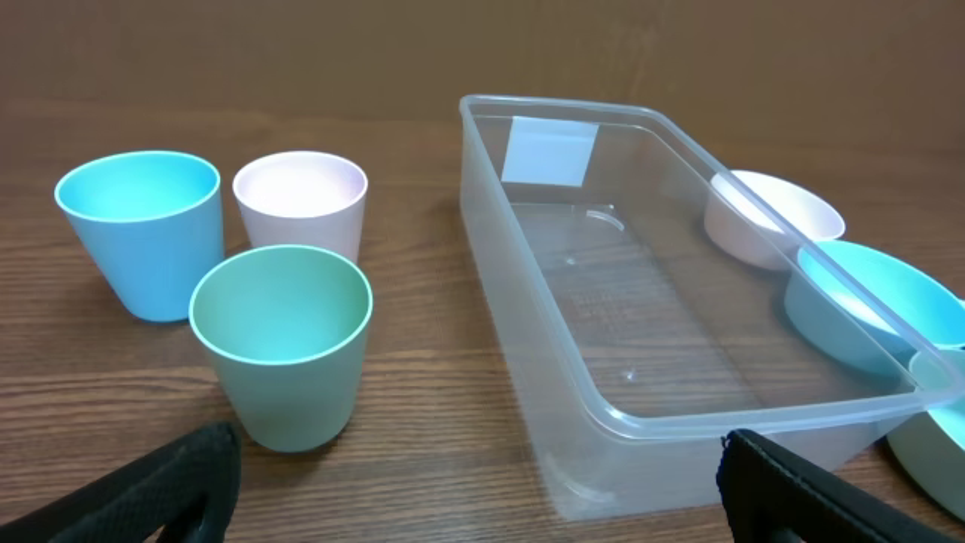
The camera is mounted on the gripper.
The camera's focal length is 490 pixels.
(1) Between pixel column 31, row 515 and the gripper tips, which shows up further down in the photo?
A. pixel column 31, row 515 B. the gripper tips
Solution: A. pixel column 31, row 515
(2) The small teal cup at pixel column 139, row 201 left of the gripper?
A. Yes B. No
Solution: A. Yes
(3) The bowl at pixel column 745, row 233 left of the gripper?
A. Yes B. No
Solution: B. No
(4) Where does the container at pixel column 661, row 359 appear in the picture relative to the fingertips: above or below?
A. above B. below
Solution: A. above
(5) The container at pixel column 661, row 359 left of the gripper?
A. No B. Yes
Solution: A. No
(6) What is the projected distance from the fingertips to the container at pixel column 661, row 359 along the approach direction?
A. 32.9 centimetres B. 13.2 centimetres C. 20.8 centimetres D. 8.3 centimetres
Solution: C. 20.8 centimetres
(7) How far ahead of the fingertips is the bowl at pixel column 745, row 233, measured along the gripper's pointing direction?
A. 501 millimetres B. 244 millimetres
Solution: B. 244 millimetres
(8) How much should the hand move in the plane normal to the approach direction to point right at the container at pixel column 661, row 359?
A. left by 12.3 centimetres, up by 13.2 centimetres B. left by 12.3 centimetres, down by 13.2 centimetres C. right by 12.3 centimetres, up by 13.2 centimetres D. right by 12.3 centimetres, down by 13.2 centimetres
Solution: D. right by 12.3 centimetres, down by 13.2 centimetres
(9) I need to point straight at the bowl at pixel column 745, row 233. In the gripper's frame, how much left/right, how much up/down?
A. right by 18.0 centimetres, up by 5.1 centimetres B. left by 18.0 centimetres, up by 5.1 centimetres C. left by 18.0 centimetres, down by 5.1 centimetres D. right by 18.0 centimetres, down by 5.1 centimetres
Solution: D. right by 18.0 centimetres, down by 5.1 centimetres
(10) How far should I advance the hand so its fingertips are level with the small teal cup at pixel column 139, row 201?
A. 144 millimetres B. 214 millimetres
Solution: B. 214 millimetres
